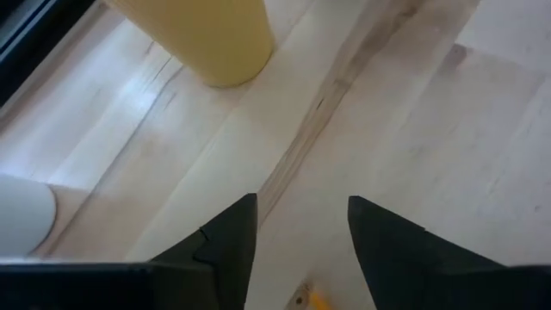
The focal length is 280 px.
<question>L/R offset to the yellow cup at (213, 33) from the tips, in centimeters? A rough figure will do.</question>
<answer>Left: 4 centimeters.</answer>
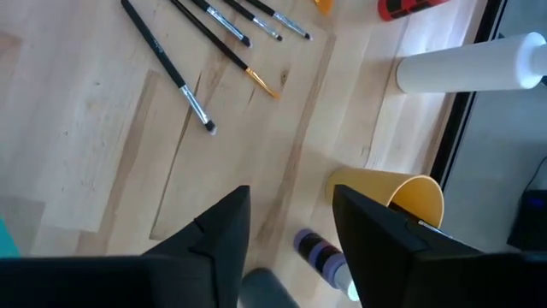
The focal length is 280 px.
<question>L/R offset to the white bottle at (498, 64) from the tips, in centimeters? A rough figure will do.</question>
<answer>Right: 20 centimeters.</answer>
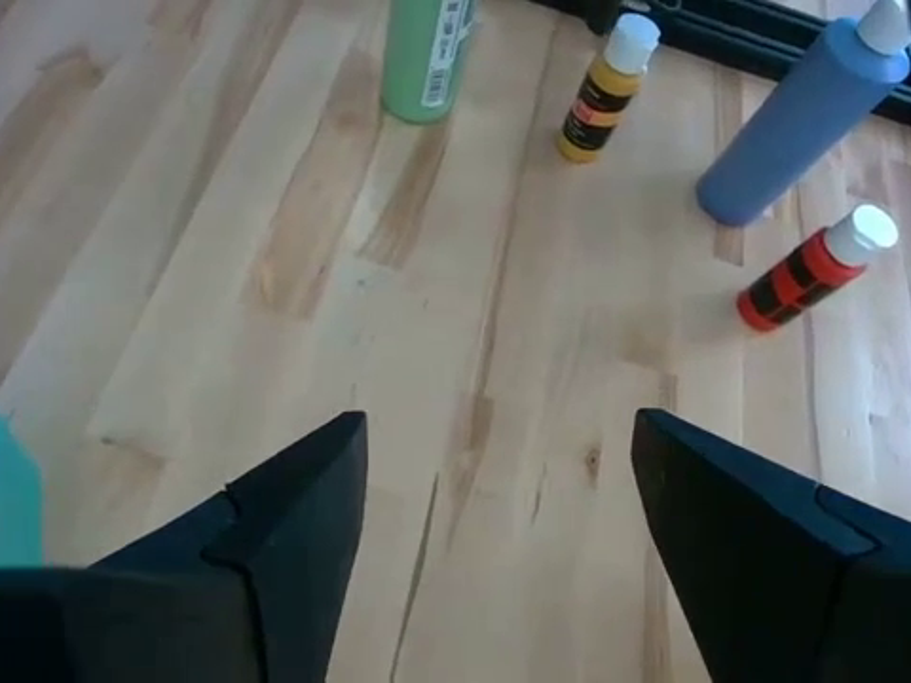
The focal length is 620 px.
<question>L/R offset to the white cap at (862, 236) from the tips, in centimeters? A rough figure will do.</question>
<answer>Right: 20 centimeters.</answer>
